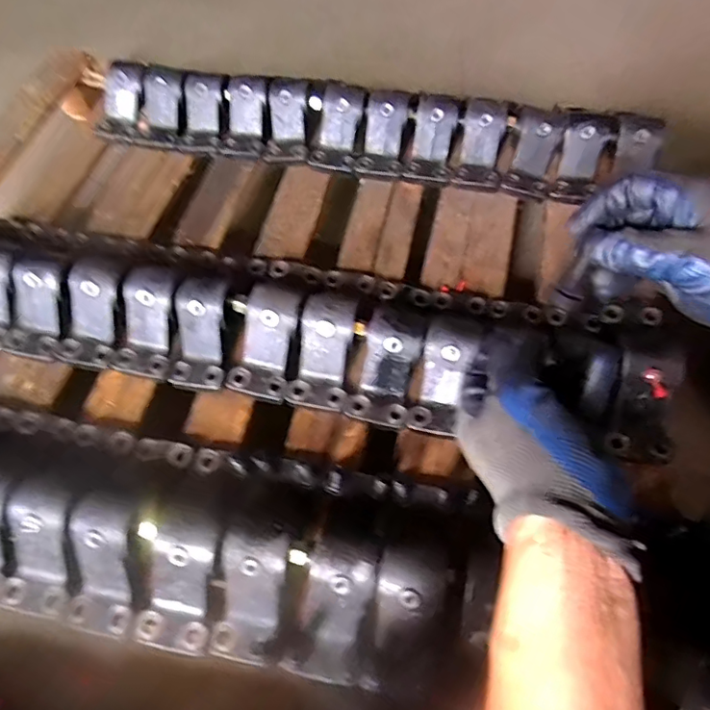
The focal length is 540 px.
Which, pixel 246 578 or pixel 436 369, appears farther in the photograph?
pixel 436 369

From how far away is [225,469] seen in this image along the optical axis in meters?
0.680

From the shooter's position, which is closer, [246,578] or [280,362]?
[246,578]

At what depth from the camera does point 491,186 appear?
3.066 ft

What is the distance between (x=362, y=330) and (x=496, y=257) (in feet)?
0.964

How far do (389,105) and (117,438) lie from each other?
0.677 m

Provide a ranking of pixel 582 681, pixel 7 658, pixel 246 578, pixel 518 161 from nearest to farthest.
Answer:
pixel 582 681
pixel 246 578
pixel 7 658
pixel 518 161

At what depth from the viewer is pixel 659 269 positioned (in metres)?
0.340

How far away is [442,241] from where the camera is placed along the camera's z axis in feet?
2.934

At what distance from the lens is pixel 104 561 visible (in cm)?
61.2

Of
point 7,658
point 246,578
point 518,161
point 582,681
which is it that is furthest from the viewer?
point 518,161

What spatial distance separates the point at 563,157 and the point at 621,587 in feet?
2.714

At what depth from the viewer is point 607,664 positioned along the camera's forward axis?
0.781 feet

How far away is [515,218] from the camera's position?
923mm

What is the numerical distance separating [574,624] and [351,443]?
0.482 meters

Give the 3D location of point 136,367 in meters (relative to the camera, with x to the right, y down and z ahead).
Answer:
(-0.310, 0.017, 0.767)

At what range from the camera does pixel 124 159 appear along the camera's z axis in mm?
996

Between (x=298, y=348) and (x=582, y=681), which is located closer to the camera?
(x=582, y=681)

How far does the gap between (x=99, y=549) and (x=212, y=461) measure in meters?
0.158

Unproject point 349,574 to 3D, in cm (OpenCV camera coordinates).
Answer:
(-0.5, 22.7, 56.0)

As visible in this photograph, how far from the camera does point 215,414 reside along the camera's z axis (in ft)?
2.407

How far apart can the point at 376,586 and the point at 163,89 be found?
0.913 metres

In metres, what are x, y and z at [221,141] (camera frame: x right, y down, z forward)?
(-0.241, -0.385, 0.979)
